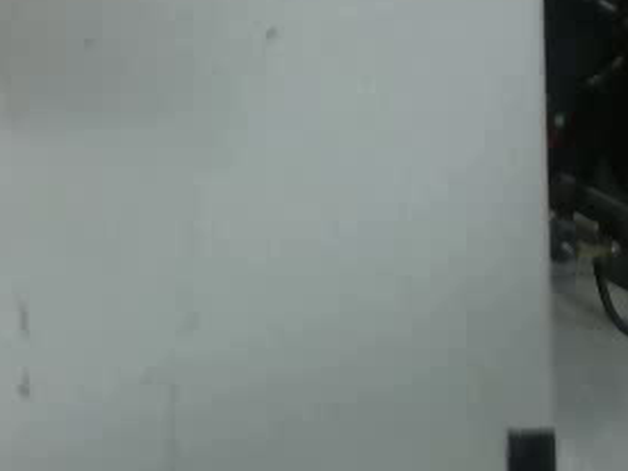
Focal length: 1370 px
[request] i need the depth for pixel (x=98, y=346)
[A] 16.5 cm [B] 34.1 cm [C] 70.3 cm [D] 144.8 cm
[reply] B
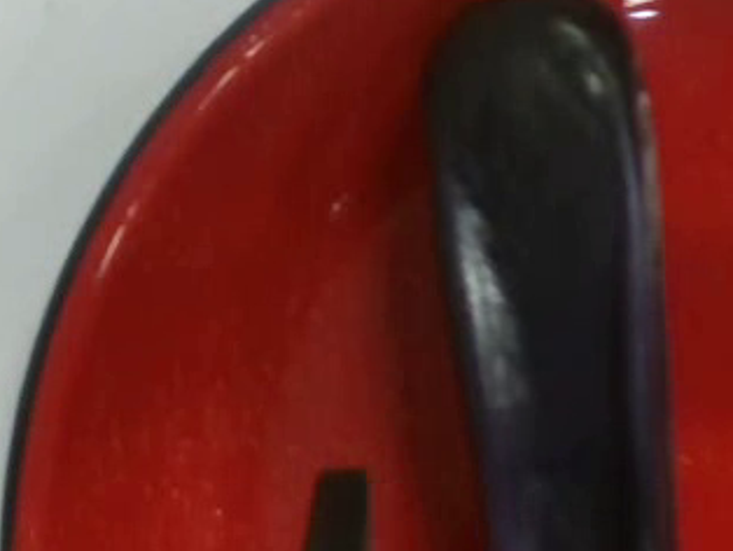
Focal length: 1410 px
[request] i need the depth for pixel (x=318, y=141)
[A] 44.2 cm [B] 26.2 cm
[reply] B
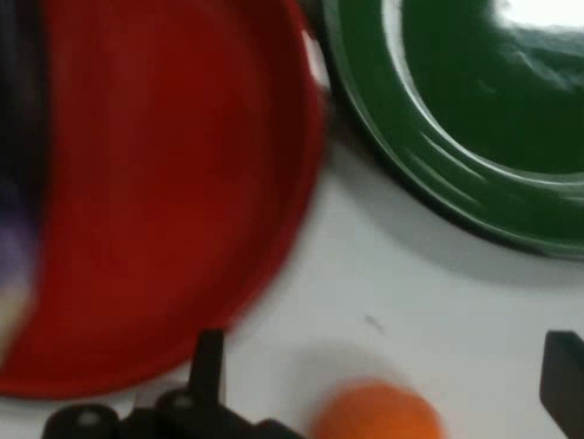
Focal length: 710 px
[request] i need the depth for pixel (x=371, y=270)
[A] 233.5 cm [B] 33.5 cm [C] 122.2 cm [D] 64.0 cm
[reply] B
